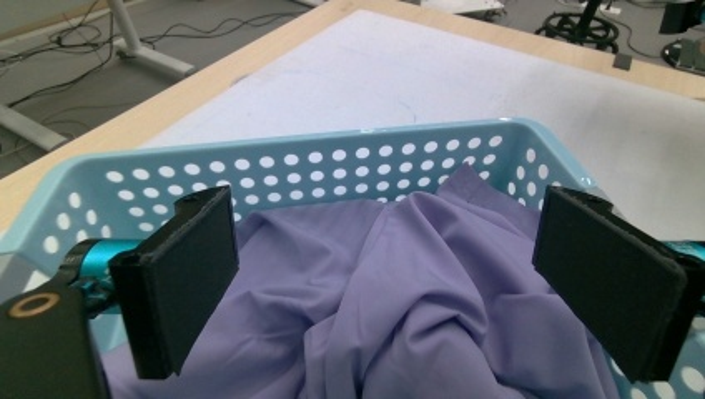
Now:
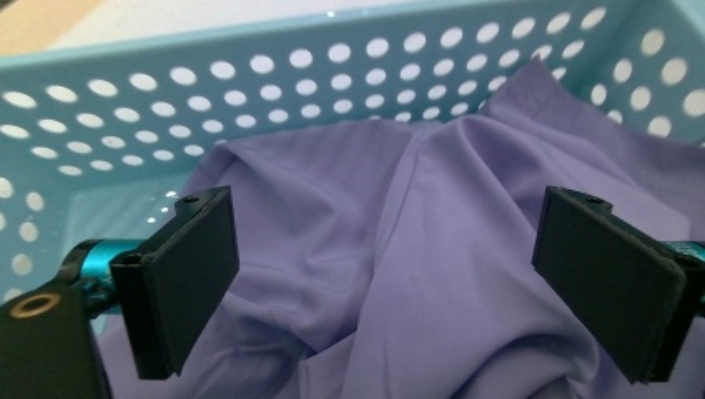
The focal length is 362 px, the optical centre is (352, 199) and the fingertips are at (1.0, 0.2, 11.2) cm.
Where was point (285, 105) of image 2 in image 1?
[302, 187]
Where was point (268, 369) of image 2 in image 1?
[281, 352]
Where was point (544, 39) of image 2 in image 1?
[468, 152]
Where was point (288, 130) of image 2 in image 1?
[302, 205]
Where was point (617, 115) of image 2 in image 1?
[522, 201]
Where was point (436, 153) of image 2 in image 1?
[398, 215]
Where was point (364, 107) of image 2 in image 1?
[355, 191]
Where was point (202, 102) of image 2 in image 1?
[248, 182]
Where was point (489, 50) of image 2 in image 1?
[434, 158]
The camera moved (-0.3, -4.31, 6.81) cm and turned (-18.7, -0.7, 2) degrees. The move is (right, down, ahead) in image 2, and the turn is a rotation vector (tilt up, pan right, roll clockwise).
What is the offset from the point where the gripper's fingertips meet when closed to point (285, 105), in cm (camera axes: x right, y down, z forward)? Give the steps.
In image 1: (302, 187)
Lens distortion: small
Without the rotation = (302, 187) rotated by (18.7, 0.7, -2) degrees = (301, 65)
Disparity in y = 65 - 105 = -40 px
Pixels from centre = 65 - 199 = -134 px
Depth = (focal length × move down - pixels from centre × move ahead) / disparity = (362 × (-4.31) - (-134) × 6.81) / (-40) = (-1560.22 - (-912.54)) / (-40) = -647.68 / (-40) = 16.2 cm
Right of the camera = (x - centre x) × depth / focal length = (285 - 352) × 16.2 / 362 = -3.0 cm
Down from the camera = (y - centre y) × depth / focal length = (105 - 199) × 16.2 / 362 = -4.2 cm
Offset = (right, down, depth) - fingertips = (-3.0, -4.2, 16.2) - (1.0, 0.2, 11.2) = (-4.0, -4.4, 5.0) cm
Between the fingers? no
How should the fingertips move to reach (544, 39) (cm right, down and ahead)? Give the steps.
In image 1: (468, 152)
Lens distortion: small
Without the rotation = (468, 152) rotated by (18.7, 0.7, -2) degrees = (481, 16)
Disparity in x = 481 - 544 = -63 px
Pixels from centre = 481 - 352 = 129 px
Depth = (focal length × move right - pixels from centre × move ahead) / disparity = (362 × (-0.3) - 129 × 6.81) / (-63) = (-108.6 - 878.49) / (-63) = -987.09 / (-63) = 15.7 cm
Right of the camera = (x - centre x) × depth / focal length = (544 - 352) × 15.7 / 362 = 8.3 cm
Down from the camera = (y - centre y) × depth / focal length = (39 - 199) × 15.7 / 362 = -6.9 cm
Offset = (right, down, depth) - fingertips = (8.3, -6.9, 15.7) - (1.0, 0.2, 11.2) = (7.3, -7.1, 4.5) cm
Between the fingers? no
